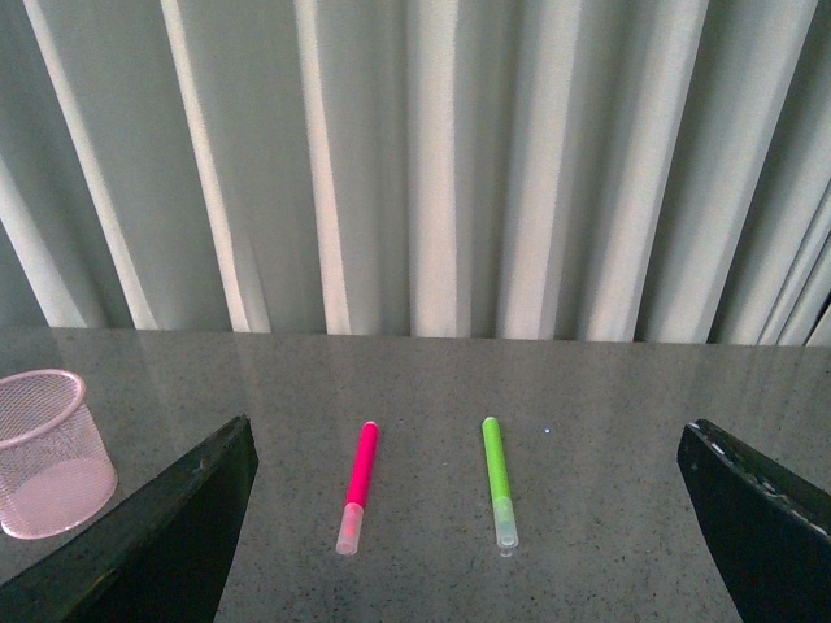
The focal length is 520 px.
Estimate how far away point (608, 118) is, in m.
0.55
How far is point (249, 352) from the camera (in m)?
0.63
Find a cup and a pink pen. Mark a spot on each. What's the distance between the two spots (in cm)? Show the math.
Cup: at (46, 454), depth ≈ 36.4 cm
Pink pen: at (357, 499), depth ≈ 41.3 cm
Gap across the image ≈ 22.1 cm
Depth gap = 41.3 - 36.4 = 4.9 cm
Total distance = sqrt(gap across the image^2 + depth gap^2) = sqrt(22.1^2 + 4.9^2) = 22.6 cm
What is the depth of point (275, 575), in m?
0.37
